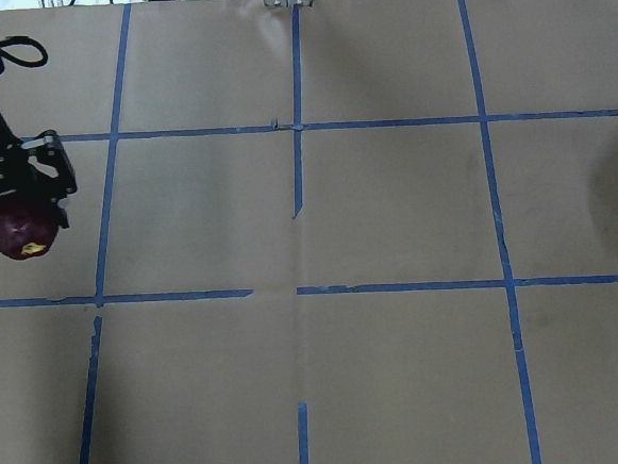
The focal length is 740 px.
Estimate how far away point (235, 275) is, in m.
0.901
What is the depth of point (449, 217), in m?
0.913
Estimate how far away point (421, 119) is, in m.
0.977
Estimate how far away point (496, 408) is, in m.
0.813
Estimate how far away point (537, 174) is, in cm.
93.8
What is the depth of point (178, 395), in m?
0.838
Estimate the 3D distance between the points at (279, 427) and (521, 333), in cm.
29.5
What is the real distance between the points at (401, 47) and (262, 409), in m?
0.548
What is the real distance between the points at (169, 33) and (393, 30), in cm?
31.6
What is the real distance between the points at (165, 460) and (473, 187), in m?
0.500
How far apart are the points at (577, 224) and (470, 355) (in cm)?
22.2
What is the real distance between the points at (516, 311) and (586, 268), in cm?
10.0
